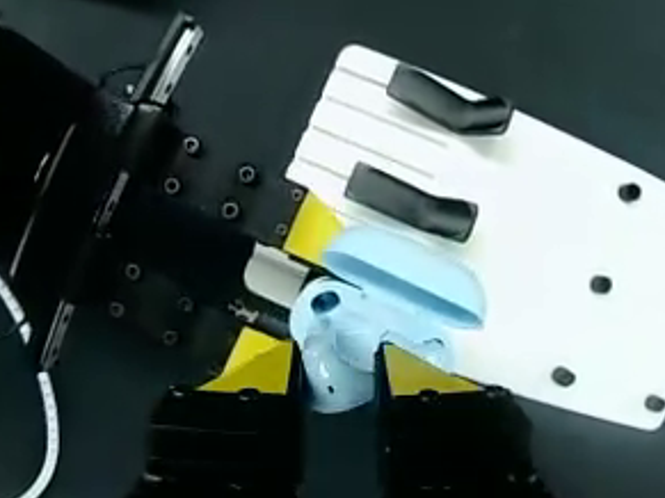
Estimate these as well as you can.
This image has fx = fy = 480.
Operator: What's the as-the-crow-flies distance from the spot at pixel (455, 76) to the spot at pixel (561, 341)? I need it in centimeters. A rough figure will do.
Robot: Just about 18 centimeters.
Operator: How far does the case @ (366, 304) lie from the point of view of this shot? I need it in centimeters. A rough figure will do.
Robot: 13 centimeters, roughly.
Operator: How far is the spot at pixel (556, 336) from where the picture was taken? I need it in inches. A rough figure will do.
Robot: It's roughly 11 inches from the lens.
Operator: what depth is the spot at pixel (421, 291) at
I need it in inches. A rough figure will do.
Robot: Maybe 5 inches.
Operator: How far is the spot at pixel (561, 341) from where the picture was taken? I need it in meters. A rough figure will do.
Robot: Somewhere near 0.27 meters.
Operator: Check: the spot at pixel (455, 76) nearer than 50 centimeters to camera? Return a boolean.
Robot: True
